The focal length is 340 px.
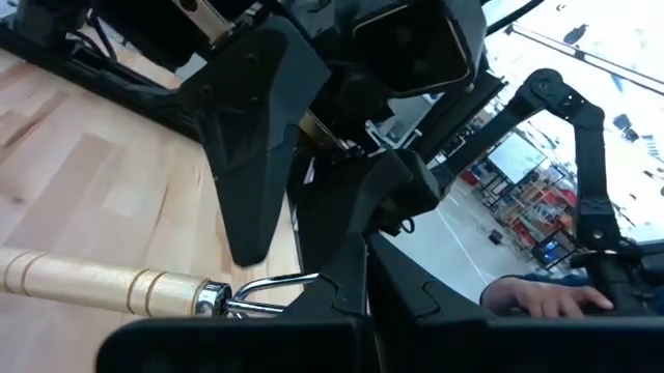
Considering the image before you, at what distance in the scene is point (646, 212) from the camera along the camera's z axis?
338.6 centimetres

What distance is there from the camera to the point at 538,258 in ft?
13.818

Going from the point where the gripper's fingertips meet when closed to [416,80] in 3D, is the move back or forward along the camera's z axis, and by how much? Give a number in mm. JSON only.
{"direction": "forward", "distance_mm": 46}

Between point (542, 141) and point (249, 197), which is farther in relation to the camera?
point (542, 141)

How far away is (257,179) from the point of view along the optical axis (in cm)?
10.7

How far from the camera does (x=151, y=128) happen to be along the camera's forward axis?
1.428ft

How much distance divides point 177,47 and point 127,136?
1.041 ft

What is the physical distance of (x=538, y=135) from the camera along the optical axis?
4.448m

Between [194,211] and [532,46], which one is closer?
[194,211]

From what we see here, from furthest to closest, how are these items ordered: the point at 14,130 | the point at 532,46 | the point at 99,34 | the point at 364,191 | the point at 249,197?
the point at 532,46, the point at 99,34, the point at 14,130, the point at 364,191, the point at 249,197

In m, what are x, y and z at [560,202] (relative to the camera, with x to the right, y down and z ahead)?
(2.824, 0.162, 4.163)

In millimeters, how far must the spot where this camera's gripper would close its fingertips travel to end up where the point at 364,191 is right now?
45

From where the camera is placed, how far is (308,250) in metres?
0.143

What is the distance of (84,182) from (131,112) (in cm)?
15.3

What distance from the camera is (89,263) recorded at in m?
0.124

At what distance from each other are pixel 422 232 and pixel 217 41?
3276 millimetres

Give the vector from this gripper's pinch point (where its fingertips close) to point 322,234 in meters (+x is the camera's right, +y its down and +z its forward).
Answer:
(-0.016, 0.000, 0.035)

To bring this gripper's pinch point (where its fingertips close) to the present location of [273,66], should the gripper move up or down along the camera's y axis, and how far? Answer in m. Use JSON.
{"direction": "up", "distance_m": 0.061}

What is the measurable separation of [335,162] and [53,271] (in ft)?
0.405

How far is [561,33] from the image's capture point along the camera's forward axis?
12.626ft

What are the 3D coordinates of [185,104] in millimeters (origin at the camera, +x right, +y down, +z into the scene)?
(-60, -34, 133)

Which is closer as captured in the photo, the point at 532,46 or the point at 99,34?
the point at 99,34

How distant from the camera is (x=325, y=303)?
0.063 m

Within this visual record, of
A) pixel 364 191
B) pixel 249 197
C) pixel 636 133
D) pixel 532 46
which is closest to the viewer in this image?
pixel 249 197

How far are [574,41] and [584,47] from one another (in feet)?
0.418

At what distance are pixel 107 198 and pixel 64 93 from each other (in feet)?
0.526

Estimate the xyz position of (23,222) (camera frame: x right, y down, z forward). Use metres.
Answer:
(-0.237, 0.025, 0.253)
